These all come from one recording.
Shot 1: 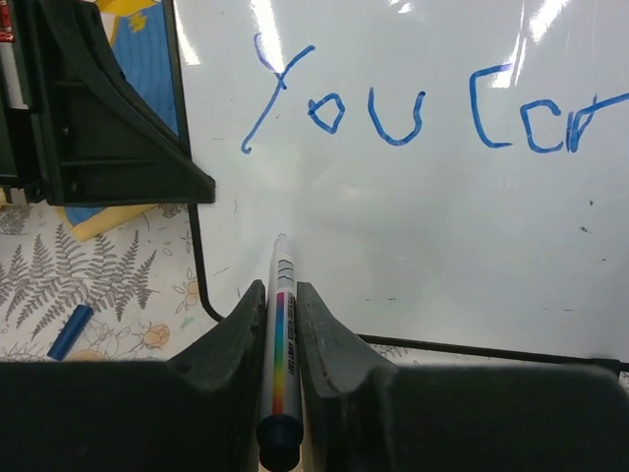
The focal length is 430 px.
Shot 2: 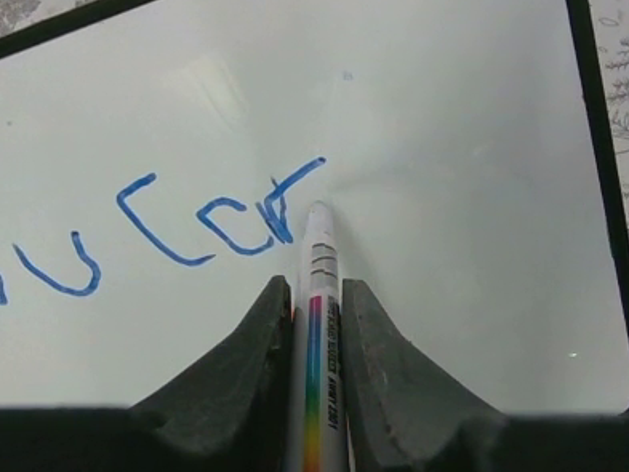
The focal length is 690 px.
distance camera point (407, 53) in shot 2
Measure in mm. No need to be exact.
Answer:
195
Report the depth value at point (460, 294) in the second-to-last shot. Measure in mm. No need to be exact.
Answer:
239
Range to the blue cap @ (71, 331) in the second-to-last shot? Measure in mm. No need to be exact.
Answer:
293
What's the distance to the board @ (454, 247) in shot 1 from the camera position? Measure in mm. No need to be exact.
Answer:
229
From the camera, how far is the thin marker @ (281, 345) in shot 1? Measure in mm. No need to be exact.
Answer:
109
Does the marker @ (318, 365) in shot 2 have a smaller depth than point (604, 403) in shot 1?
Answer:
no
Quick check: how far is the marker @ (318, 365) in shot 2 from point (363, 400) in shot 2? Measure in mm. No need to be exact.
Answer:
31
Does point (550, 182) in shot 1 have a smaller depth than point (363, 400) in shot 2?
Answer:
no
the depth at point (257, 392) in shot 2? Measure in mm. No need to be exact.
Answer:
85
